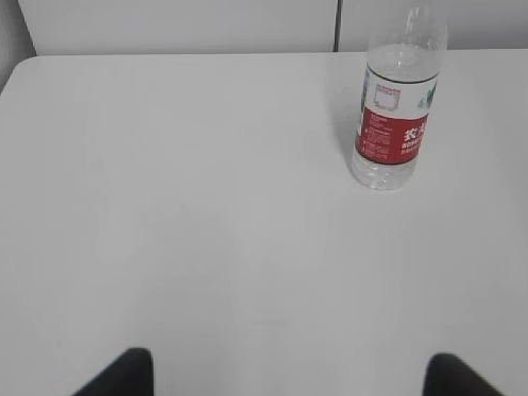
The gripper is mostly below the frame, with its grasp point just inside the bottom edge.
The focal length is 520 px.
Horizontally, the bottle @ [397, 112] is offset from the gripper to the right.
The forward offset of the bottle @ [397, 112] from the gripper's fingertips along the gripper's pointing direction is 0.35 m.
